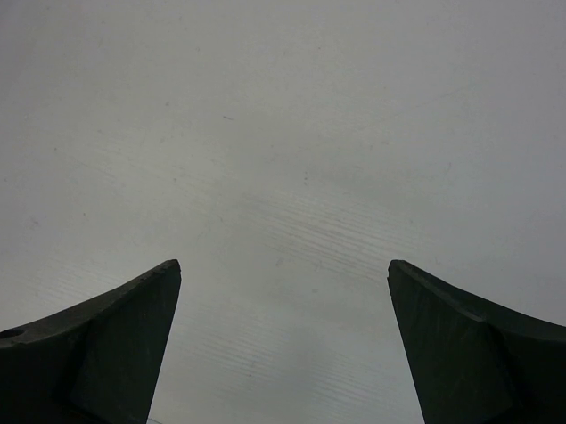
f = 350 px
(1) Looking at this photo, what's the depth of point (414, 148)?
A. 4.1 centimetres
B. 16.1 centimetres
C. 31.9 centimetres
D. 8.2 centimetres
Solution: C. 31.9 centimetres
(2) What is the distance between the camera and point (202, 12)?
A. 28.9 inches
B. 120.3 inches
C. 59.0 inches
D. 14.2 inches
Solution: D. 14.2 inches
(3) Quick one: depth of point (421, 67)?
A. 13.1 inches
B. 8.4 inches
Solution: A. 13.1 inches
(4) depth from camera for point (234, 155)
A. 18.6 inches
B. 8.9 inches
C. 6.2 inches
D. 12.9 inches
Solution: D. 12.9 inches
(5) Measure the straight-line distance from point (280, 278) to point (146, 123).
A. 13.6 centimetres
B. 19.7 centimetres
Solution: B. 19.7 centimetres
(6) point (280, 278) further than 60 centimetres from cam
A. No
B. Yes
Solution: A. No
